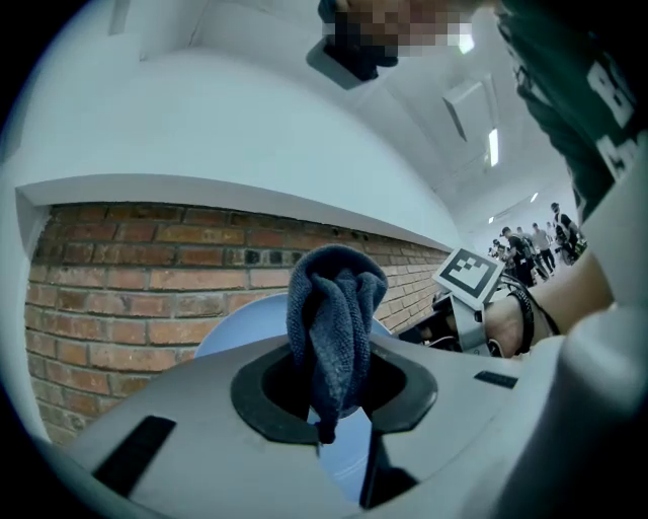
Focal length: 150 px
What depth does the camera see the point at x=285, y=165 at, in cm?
About 36.1 cm.
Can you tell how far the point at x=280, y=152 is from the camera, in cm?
About 37.4 cm.
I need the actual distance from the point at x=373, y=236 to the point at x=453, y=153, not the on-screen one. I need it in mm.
About 2962 mm.
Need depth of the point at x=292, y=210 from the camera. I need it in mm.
About 411 mm.
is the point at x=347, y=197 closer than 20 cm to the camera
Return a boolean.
False
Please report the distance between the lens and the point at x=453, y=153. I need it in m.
About 1.967 m.
